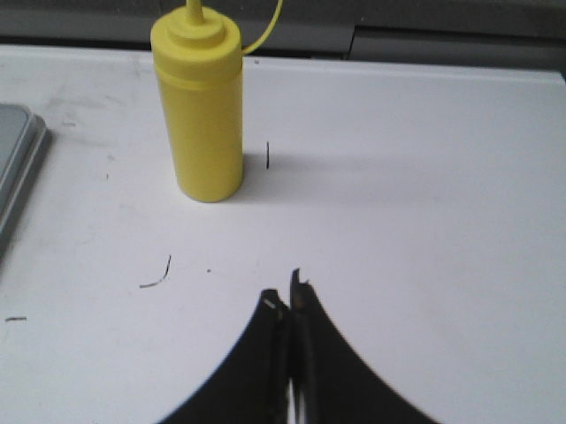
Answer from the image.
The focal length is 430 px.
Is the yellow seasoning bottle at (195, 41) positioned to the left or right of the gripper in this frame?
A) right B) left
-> B
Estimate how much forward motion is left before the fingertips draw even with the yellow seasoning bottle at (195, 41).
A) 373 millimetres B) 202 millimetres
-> B
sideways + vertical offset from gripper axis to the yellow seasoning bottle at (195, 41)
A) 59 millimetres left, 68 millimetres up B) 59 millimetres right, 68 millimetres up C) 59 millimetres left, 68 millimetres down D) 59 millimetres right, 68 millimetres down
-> A
